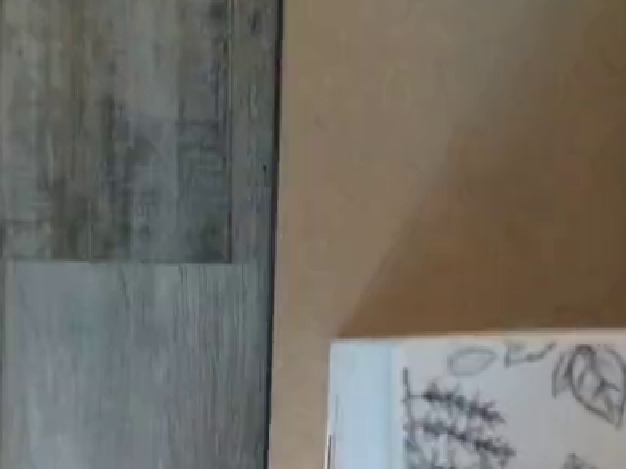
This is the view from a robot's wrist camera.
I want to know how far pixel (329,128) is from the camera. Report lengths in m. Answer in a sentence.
The distance between the lens and pixel (329,128) is 0.299 metres.
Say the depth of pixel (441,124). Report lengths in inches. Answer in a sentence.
Relative to the camera, pixel (441,124) sits at a depth of 11.8 inches.
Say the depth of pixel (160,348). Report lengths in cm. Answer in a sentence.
Pixel (160,348) sits 36.2 centimetres from the camera.
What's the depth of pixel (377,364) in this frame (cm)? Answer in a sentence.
From where the picture was taken, pixel (377,364) is about 12.9 centimetres away.
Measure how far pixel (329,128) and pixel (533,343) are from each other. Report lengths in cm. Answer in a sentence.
The distance separating pixel (329,128) and pixel (533,343) is roughly 19.4 centimetres.
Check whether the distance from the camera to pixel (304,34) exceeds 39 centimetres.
No.
